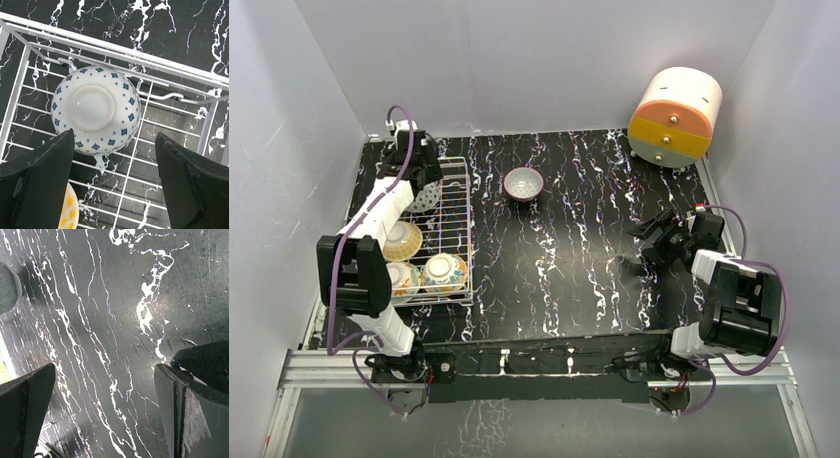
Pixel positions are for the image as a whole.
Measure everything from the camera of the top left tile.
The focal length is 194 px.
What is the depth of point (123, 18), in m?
0.31
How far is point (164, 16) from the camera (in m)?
0.31
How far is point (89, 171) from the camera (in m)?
0.30
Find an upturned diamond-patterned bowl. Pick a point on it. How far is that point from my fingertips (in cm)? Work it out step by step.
Where the fingertips would meet: pixel (113, 136), depth ≈ 14.9 cm
Upturned diamond-patterned bowl: pixel (92, 108), depth ≈ 21.1 cm
Forward = object depth - fingertip depth = 21.1 - 14.9 = 6.2 cm
Right of the fingertips ≈ -2.3 cm
Down from the fingertips ≈ -2.3 cm
Total distance = √(forward² + right² + down²) = √(6.2² + (-2.3)² + (-2.3)²) = 7.0 cm
